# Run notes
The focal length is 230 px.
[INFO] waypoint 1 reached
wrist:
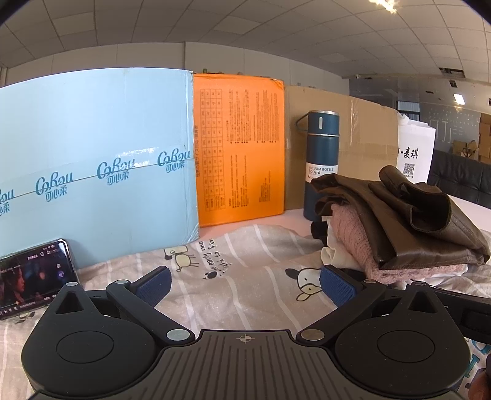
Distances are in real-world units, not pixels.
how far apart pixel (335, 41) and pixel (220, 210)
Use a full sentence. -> The vector from pixel (335, 41) to pixel (220, 210) has a length of 4.117 meters.
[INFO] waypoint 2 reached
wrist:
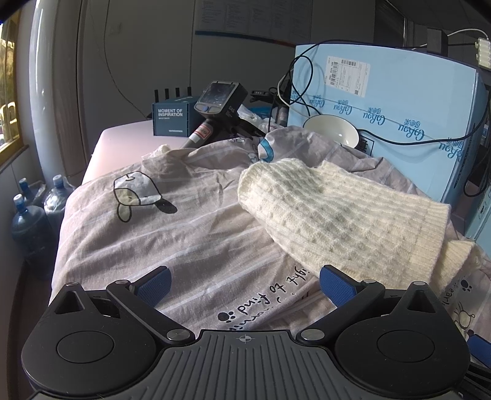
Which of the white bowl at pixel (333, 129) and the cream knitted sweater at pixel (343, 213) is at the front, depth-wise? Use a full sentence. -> The white bowl at pixel (333, 129) and the cream knitted sweater at pixel (343, 213) differ in depth, and the closer of them is the cream knitted sweater.
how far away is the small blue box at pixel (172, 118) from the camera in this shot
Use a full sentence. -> Relative to the camera, the small blue box at pixel (172, 118) sits at a depth of 0.544 meters.
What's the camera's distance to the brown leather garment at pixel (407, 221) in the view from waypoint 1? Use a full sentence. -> From the lens, the brown leather garment at pixel (407, 221) in the view from waypoint 1 is about 0.200 meters away.
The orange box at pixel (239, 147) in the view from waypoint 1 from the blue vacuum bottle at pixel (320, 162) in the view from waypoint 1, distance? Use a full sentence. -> The orange box at pixel (239, 147) in the view from waypoint 1 and the blue vacuum bottle at pixel (320, 162) in the view from waypoint 1 are 0.158 meters apart.
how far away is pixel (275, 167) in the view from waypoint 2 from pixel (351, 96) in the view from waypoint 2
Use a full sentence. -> The vector from pixel (351, 96) in the view from waypoint 2 to pixel (275, 167) in the view from waypoint 2 has a length of 0.286 meters.
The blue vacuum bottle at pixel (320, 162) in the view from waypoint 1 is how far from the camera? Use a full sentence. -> The blue vacuum bottle at pixel (320, 162) in the view from waypoint 1 appears at a camera distance of 0.415 meters.
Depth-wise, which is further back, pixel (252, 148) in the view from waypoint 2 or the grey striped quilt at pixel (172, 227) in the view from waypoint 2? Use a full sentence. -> Of the pair pixel (252, 148) in the view from waypoint 2 and the grey striped quilt at pixel (172, 227) in the view from waypoint 2, the one farther out is pixel (252, 148) in the view from waypoint 2.
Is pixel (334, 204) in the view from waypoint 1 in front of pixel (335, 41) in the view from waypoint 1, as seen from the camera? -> Yes.
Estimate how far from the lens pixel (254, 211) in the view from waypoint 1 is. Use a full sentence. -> Seen from the camera, pixel (254, 211) in the view from waypoint 1 lies at a depth of 0.465 meters.
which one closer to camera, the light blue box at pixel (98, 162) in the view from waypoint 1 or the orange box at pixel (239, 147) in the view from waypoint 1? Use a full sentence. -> Between the light blue box at pixel (98, 162) in the view from waypoint 1 and the orange box at pixel (239, 147) in the view from waypoint 1, the one that comes first in depth is the light blue box.
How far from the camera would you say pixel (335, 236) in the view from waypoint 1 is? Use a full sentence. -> Looking through the camera, pixel (335, 236) in the view from waypoint 1 is about 0.292 meters away.
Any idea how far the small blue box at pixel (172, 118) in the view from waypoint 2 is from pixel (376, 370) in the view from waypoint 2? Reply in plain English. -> Straight-line distance, the small blue box at pixel (172, 118) in the view from waypoint 2 to pixel (376, 370) in the view from waypoint 2: 0.622 meters.
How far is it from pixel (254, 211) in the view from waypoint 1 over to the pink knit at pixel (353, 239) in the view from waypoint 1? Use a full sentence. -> The distance separating pixel (254, 211) in the view from waypoint 1 and the pink knit at pixel (353, 239) in the view from waypoint 1 is roughly 0.251 meters.
